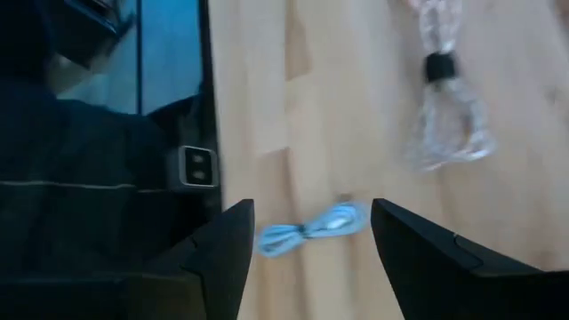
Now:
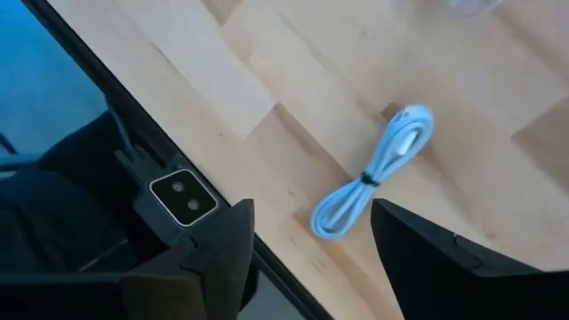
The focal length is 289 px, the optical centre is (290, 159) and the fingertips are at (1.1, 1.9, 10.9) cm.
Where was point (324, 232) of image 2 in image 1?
[263, 249]
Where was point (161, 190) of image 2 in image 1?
[187, 153]
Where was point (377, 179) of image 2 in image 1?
[309, 233]
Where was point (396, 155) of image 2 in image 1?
[327, 226]
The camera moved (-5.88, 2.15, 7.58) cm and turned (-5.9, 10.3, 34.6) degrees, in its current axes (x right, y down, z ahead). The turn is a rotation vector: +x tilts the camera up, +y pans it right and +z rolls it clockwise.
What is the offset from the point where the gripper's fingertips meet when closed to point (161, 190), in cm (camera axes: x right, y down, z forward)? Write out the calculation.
In image 1: (187, 153)
Lens distortion: small
Without the rotation = (187, 153) rotated by (5.9, -10.3, -34.6) degrees = (135, 204)
Parallax in x = 135 - 161 = -26 px
Pixels from centre = 135 - 290 = -155 px
Depth = (focal length × move right - pixels from centre × move ahead) / parallax = (289 × (-5.88) - (-155) × 7.58) / (-26) = (-1699.32 - (-1174.9)) / (-26) = -524.42 / (-26) = 20.2 cm
Right of the camera = (x - centre x) × depth / focal length = (161 - 290) × 20.2 / 289 = -9.0 cm
Down from the camera = (y - centre y) × depth / focal length = (190 - 159) × 20.2 / 289 = 2.2 cm
Offset = (right, down, depth) - fingertips = (-9.0, 2.2, 20.2) - (1.1, 1.9, 10.9) = (-10.1, 0.3, 9.3) cm
Between the fingers? no
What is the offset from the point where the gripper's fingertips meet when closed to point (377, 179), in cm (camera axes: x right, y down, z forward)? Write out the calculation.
In image 1: (309, 233)
Lens distortion: small
Without the rotation = (309, 233) rotated by (5.9, -10.3, -34.6) degrees = (289, 195)
Parallax in x = 289 - 377 = -88 px
Pixels from centre = 289 - 290 = -1 px
Depth = (focal length × move right - pixels from centre × move ahead) / parallax = (289 × (-5.88) - (-1) × 7.58) / (-88) = (-1699.32 - (-7.58)) / (-88) = -1691.74 / (-88) = 19.2 cm
Right of the camera = (x - centre x) × depth / focal length = (377 - 290) × 19.2 / 289 = 5.8 cm
Down from the camera = (y - centre y) × depth / focal length = (179 - 159) × 19.2 / 289 = 1.3 cm
Offset = (right, down, depth) - fingertips = (5.8, 1.3, 19.2) - (1.1, 1.9, 10.9) = (4.7, -0.6, 8.3) cm
Between the fingers? no
